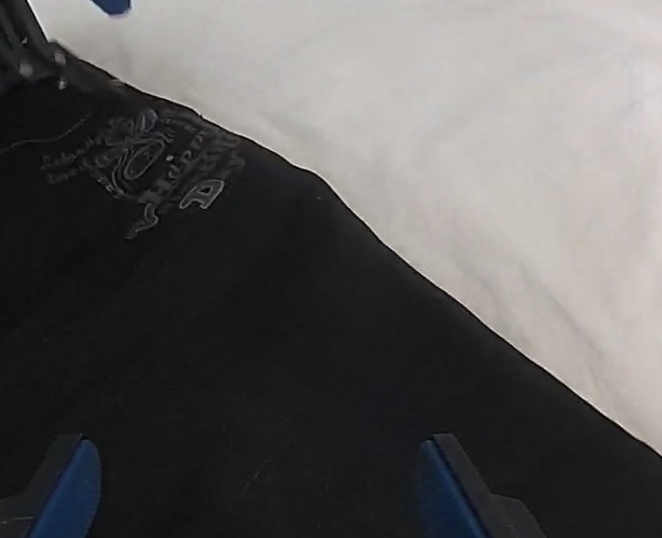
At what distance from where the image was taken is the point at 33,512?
0.08m

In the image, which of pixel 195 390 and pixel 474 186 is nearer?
pixel 195 390

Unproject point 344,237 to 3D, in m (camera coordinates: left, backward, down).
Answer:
(-0.005, -0.240, -0.013)

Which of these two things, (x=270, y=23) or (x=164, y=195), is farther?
(x=270, y=23)

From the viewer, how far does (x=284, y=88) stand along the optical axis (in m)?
0.33

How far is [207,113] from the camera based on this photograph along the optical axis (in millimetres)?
318

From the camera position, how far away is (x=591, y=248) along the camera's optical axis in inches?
10.60

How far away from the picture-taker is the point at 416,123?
0.32 m

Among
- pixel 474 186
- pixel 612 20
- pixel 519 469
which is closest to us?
pixel 519 469

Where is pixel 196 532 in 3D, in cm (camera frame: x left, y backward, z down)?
(4.2, -16.7, 8.4)

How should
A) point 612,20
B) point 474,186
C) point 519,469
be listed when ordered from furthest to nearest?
point 612,20, point 474,186, point 519,469

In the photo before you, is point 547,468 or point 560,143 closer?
point 547,468

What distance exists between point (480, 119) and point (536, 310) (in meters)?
0.13

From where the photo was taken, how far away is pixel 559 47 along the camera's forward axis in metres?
0.39

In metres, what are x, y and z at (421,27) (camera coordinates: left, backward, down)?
(-0.067, -0.385, -0.172)

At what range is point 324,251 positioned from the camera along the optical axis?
23.5 cm

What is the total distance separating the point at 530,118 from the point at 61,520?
32.4 centimetres

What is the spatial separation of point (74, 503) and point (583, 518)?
0.552 ft

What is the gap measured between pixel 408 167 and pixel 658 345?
15.4 centimetres

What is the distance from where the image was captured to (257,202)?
0.810ft

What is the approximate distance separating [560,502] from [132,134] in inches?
9.70

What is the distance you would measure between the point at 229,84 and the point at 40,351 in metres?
0.20

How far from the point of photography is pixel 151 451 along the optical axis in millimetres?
181
